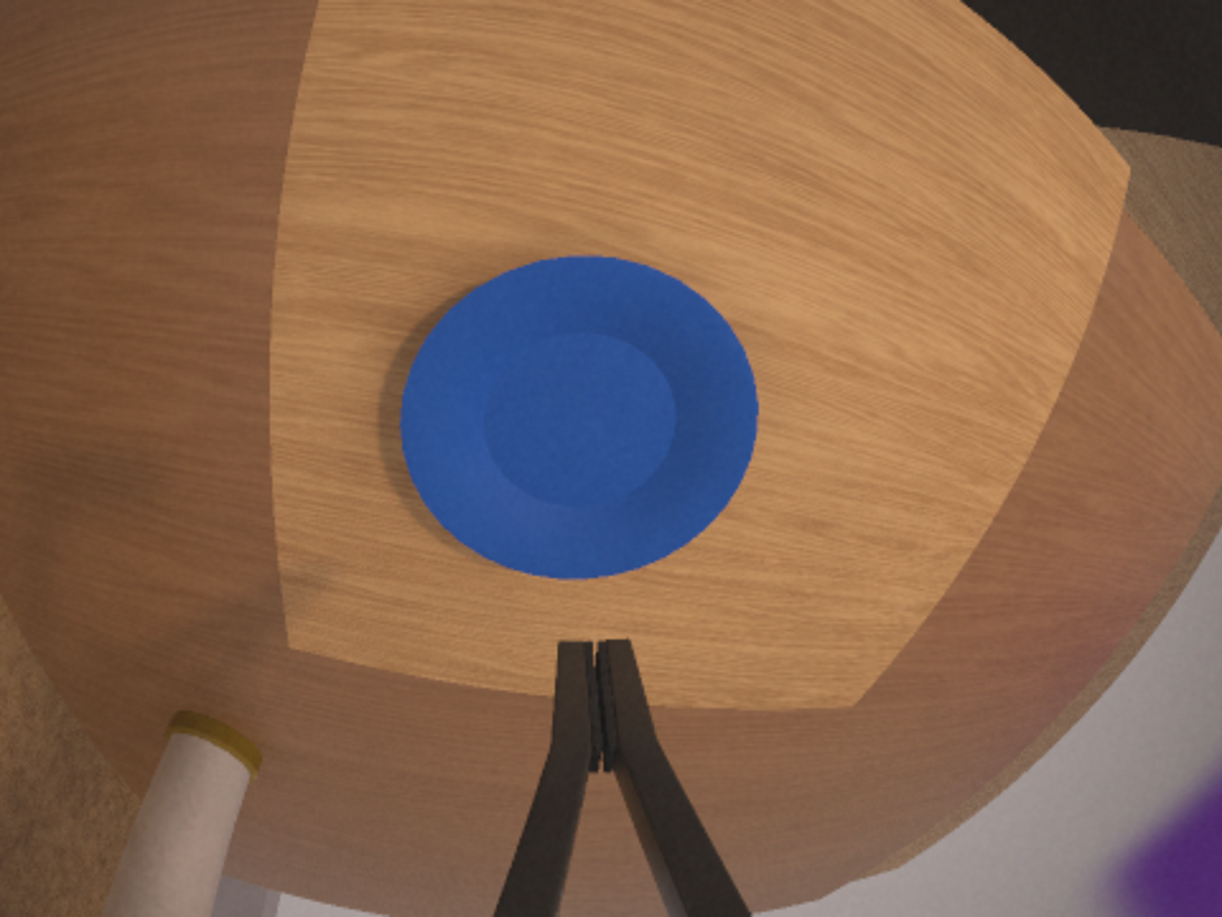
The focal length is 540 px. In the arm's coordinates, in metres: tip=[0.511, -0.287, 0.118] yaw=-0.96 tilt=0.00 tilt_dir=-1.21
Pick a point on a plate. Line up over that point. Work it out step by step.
Plate: pixel (579, 416)
Where the gripper would land: (566, 410)
Offset right in the picture ≈ 0.005 m
Offset up in the picture ≈ -0.003 m
Picture right, in the arm's axes = (cos(yaw), sin(yaw)) = (cos(-0.96), sin(-0.96)) = (0.574, -0.819)
Picture up, in the arm's axes = (-sin(yaw), cos(yaw)) = (0.819, 0.574)
Move = offset right · picture right + offset up · picture up = 0.005 · (0.574, -0.819) + (-0.003) · (0.819, 0.574) = (0.000, -0.006) m
Target = tip + move = (0.511, -0.287) + (0.000, -0.006) = (0.511, -0.293) m
Distance to move = √(0.000² + (-0.006)²) = 0.006 m
Lined up before moving (within 0.02 m)? 0.006 < 0.02, so yes
